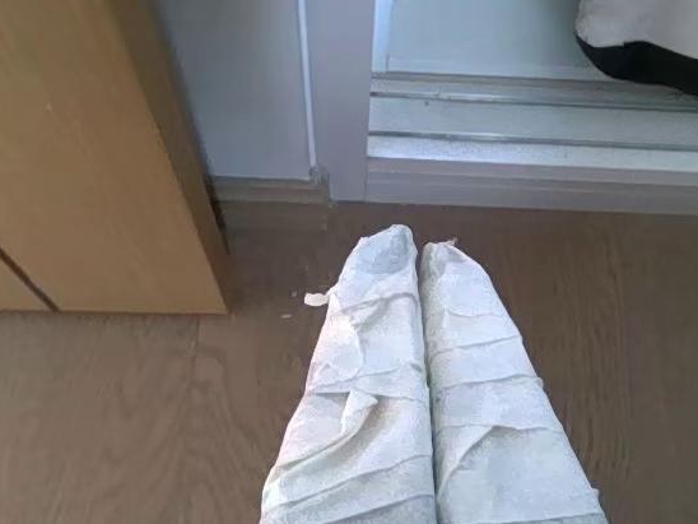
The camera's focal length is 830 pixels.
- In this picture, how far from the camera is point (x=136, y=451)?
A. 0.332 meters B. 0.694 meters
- B.
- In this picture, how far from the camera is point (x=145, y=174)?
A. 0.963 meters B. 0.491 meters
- B.
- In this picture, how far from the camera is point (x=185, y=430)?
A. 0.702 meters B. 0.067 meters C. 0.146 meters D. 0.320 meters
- A.
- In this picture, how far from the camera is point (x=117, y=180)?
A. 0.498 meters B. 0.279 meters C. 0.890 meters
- A.
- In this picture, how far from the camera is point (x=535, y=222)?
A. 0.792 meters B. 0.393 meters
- A.
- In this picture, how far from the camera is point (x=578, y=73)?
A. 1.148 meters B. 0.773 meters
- B.
